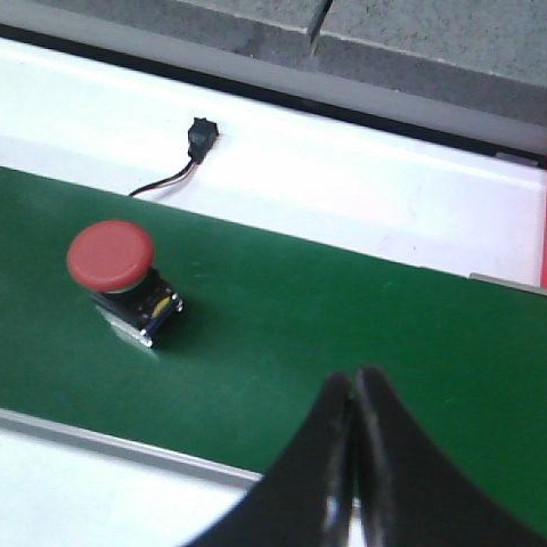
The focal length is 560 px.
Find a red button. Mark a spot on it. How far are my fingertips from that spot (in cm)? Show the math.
Where the fingertips would meet: pixel (359, 413), depth ≈ 11.7 cm
Red button: pixel (109, 255), depth ≈ 26.5 cm
Forward = object depth − fingertip depth = 26.5 − 11.7 = 14.8 cm
Right of the fingertips ≈ -11.7 cm
Down from the fingertips ≈ -3.5 cm
Distance = √(forward² + right² + down²) = √(14.8² + (-11.7)² + (-3.5)²) = 19.2 cm
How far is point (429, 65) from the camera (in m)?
0.433
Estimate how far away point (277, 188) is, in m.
0.467
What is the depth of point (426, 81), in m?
0.446
